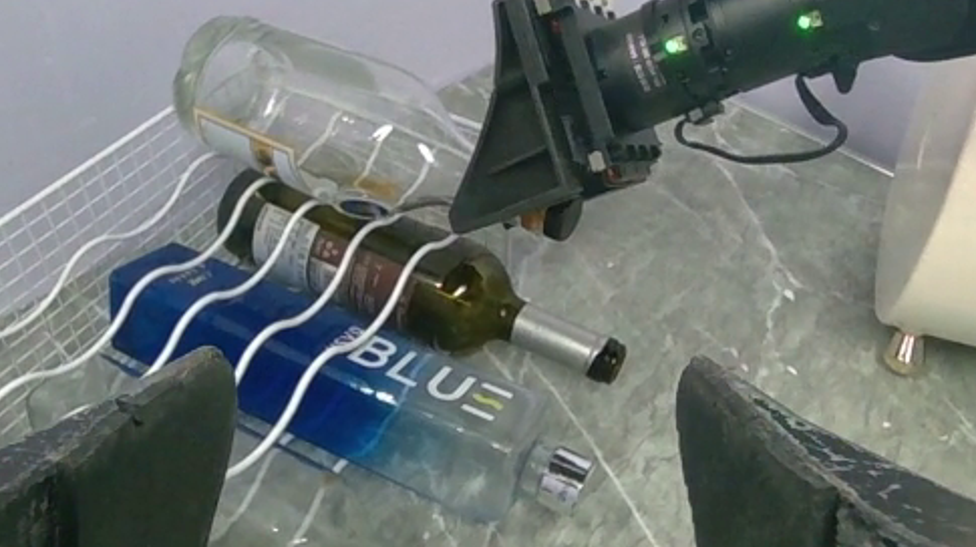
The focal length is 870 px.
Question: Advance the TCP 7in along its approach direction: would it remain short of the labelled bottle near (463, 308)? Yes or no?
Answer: yes

